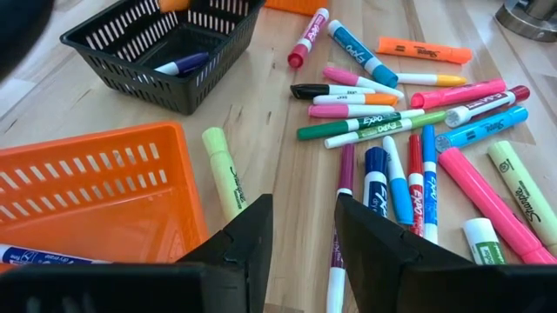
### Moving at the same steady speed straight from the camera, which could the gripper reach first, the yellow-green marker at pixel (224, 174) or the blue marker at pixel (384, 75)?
the yellow-green marker

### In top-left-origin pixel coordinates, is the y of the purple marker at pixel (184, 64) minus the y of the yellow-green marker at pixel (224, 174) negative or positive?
negative

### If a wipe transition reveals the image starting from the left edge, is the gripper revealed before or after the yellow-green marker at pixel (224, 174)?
after

